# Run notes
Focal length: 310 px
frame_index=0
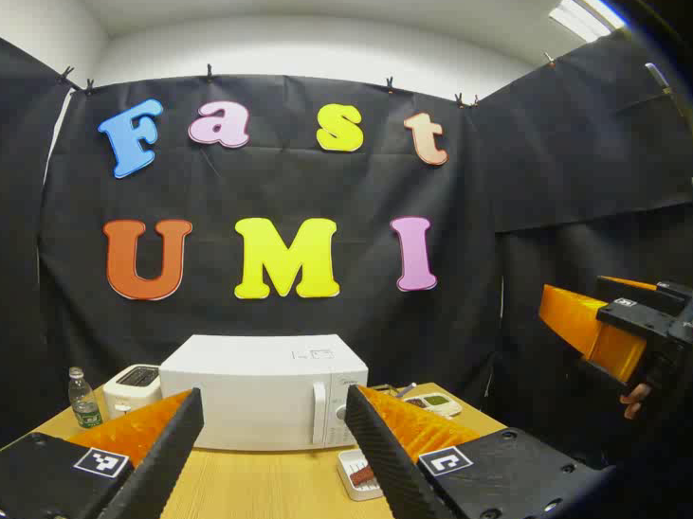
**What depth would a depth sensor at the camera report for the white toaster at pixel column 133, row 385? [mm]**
465 mm

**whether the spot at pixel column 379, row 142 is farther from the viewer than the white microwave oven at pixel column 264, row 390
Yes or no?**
yes

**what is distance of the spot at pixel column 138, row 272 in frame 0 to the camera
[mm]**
781 mm

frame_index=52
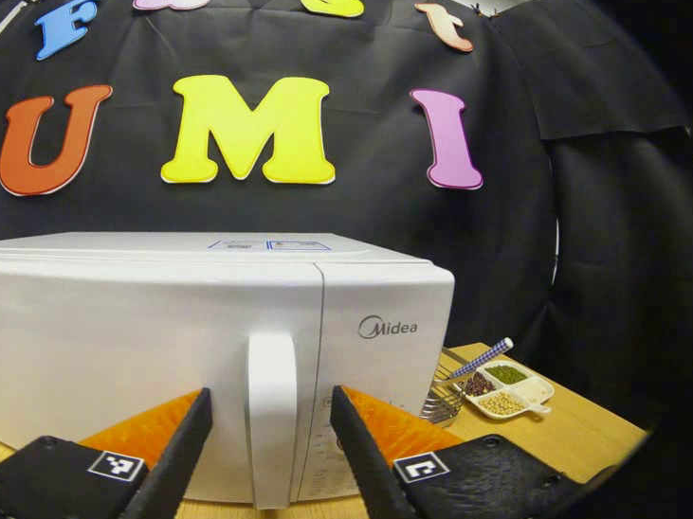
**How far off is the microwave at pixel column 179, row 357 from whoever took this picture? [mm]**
111 mm

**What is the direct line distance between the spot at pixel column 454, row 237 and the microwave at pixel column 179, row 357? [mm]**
634 mm

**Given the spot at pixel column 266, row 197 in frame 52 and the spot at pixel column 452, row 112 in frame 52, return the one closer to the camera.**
the spot at pixel column 266, row 197 in frame 52

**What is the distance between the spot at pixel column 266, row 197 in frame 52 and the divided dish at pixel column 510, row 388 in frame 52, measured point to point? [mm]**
552 mm

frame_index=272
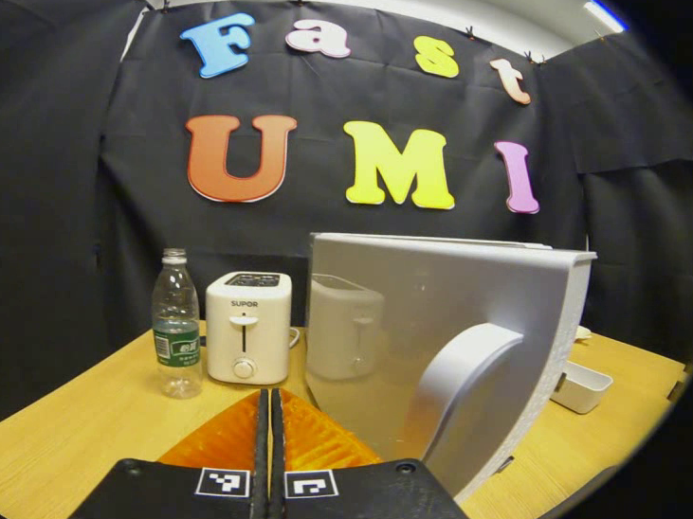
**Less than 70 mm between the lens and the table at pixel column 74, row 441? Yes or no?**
no

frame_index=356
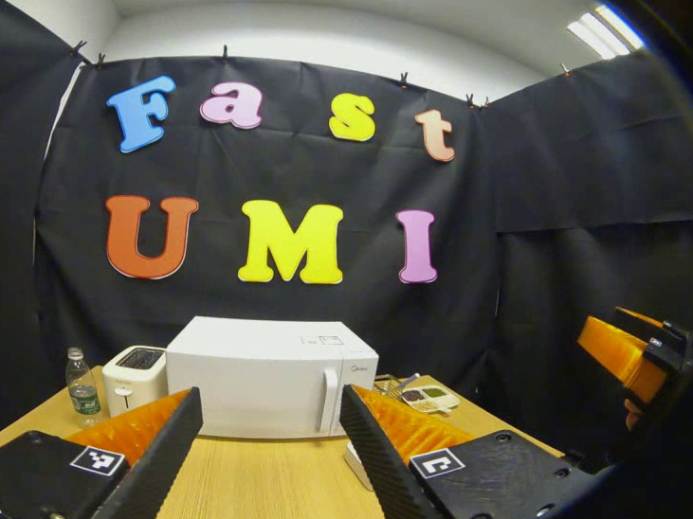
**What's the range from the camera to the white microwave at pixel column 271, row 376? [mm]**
479 mm

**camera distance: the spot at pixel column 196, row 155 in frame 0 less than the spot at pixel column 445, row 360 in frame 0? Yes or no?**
yes

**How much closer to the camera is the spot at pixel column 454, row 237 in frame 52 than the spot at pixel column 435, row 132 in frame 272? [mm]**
206 mm

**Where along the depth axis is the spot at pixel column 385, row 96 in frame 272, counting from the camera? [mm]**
826 mm

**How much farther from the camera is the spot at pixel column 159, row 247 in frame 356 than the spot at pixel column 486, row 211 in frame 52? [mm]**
110 mm

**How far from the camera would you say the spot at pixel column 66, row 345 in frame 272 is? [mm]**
464 mm

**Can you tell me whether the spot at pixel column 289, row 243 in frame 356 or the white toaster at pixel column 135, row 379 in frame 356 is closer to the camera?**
the white toaster at pixel column 135, row 379 in frame 356

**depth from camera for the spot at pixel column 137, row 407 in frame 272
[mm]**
252 mm

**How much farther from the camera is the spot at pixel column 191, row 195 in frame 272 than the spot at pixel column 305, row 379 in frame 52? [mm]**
558 mm

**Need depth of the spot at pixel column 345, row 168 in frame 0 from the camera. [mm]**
1028 mm

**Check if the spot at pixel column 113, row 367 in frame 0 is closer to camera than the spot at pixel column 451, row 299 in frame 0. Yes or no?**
yes

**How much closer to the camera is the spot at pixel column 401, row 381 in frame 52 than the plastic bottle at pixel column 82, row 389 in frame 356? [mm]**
197 mm

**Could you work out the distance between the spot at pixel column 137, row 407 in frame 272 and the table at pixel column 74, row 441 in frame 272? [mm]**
104 mm

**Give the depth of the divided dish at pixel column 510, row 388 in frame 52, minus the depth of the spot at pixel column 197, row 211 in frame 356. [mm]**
-471 mm

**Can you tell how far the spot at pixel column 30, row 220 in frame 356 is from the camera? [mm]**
521 mm

